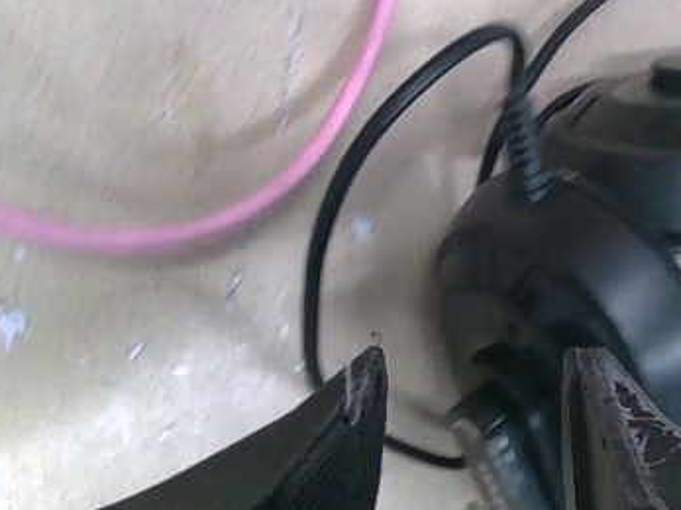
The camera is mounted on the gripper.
the point at x=511, y=283 distance to camera	0.160 m
the point at x=354, y=367 depth	0.137 m
3D distance between the point at x=354, y=367 and the point at x=311, y=42	0.079 m
the point at x=53, y=418 z-depth	0.179 m
measured depth of the point at x=114, y=77	0.170 m
true distance the point at x=511, y=283 to the point at x=313, y=206	0.051 m
